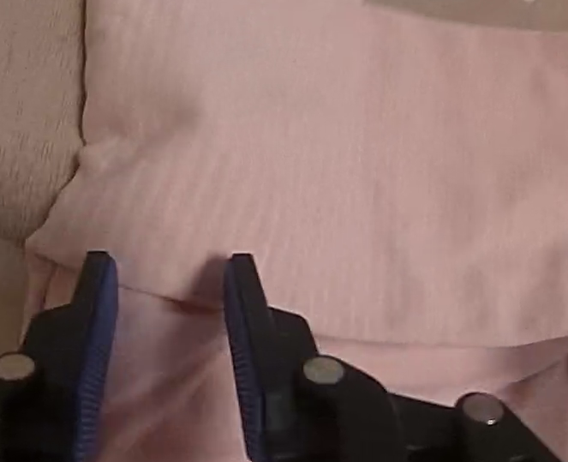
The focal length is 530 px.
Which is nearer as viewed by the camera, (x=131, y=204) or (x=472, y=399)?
(x=472, y=399)

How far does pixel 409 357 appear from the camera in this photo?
0.199 m

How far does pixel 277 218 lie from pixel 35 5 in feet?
0.385

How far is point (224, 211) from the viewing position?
17.0 cm

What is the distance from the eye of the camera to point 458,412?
82 millimetres

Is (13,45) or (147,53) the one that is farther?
(147,53)

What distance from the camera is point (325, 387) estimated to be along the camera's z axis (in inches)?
3.30

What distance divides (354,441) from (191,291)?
0.307 feet

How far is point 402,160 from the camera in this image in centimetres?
22.3

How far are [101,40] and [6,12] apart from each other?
37 millimetres

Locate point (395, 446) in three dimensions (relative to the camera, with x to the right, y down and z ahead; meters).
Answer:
(0.017, 0.032, 0.072)

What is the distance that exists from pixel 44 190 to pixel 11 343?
49 mm

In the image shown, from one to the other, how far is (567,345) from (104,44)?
307mm

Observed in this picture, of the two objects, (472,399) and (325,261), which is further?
(325,261)

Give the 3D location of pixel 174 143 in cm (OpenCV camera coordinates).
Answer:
(-3.6, -2.9, 16.9)

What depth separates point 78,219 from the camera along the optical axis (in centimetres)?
14.8

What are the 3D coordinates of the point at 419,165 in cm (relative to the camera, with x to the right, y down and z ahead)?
(6.0, -2.7, 22.5)

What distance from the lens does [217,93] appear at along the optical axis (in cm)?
18.4

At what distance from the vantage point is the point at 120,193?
156 mm

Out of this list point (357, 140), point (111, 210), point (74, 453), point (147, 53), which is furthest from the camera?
point (357, 140)

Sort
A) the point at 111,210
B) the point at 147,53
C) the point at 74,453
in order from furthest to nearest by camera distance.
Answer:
the point at 147,53 → the point at 111,210 → the point at 74,453

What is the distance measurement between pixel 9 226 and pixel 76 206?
0.022 metres

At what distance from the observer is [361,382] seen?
85mm
